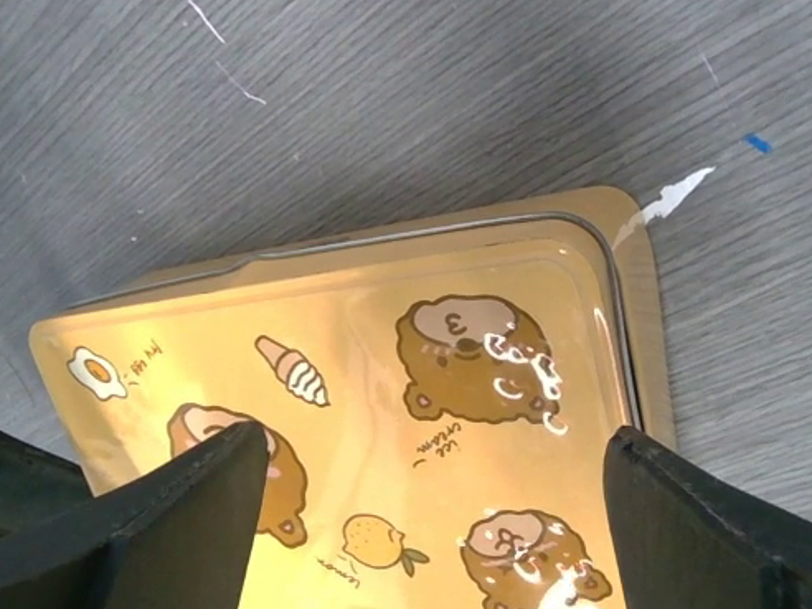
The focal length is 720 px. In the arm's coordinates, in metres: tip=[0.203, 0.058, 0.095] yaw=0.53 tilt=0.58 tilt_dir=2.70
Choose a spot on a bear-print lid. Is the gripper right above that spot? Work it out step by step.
Bear-print lid: at (434, 350)
Going straight down, the gripper lands at: (467, 391)
Offset right in the image ≈ -0.007 m
Offset up in the image ≈ 0.009 m
Image right, in the arm's axes = (cos(yaw), sin(yaw)) = (cos(0.53), sin(0.53)) = (0.863, 0.506)
Image up, in the arm's axes = (-sin(yaw), cos(yaw)) = (-0.506, 0.863)
Move = offset right × image right + offset up × image up = -0.007 × (0.863, 0.506) + 0.009 × (-0.506, 0.863) = (-0.011, 0.004) m
Target = tip + move = (0.203, 0.058) + (-0.011, 0.004) = (0.192, 0.062) m
Length of the move = √((-0.011)² + 0.004²) = 0.012 m
Lined up (within 0.02 m)? 0.012 < 0.02, so yes
